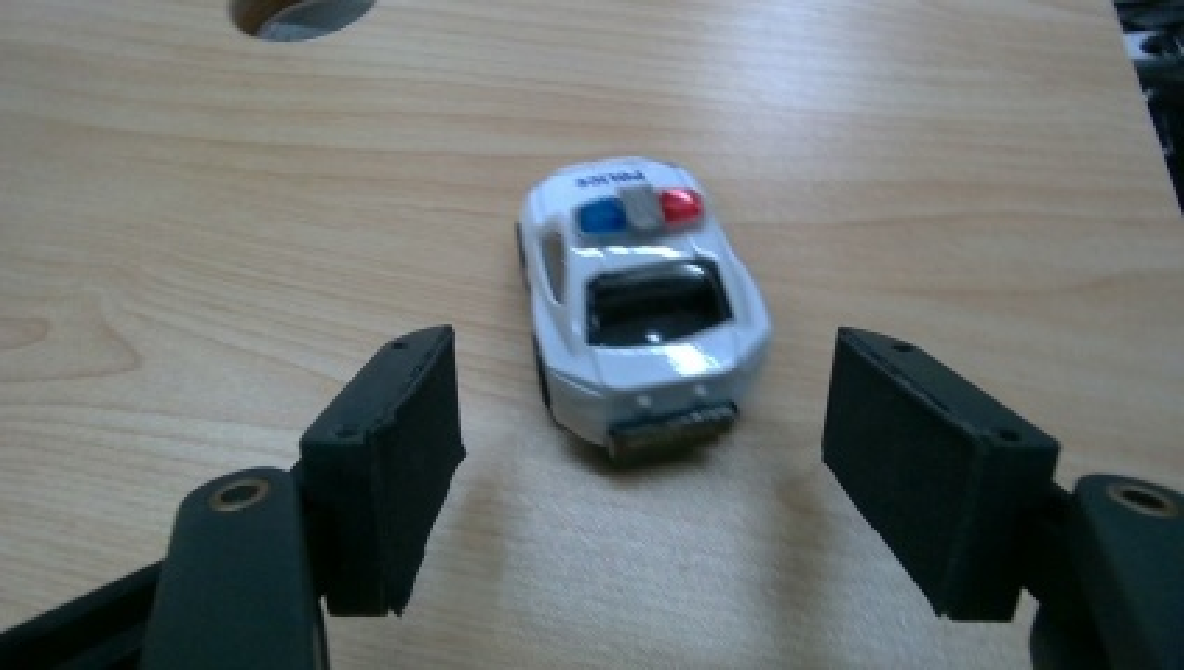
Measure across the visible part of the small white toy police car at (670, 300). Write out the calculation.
Actual span ≈ 3.8 cm
Opposite edges: (535, 322), (756, 287)
Apparent span = sqrt((756 - 535)^2 + (322 - 287)^2) = 224 px
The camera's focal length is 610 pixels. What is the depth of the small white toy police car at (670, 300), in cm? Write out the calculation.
Depth = focal length * actual span / apparent span = 610 * 3.8 / 224 = 10.3 cm
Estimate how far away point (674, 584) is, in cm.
10.5
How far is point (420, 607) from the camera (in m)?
0.105
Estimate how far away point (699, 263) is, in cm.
9.9
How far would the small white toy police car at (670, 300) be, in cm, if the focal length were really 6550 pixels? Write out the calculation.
Depth = focal length * actual span / apparent span = 6550 * 3.8 / 224 = 111.1 cm
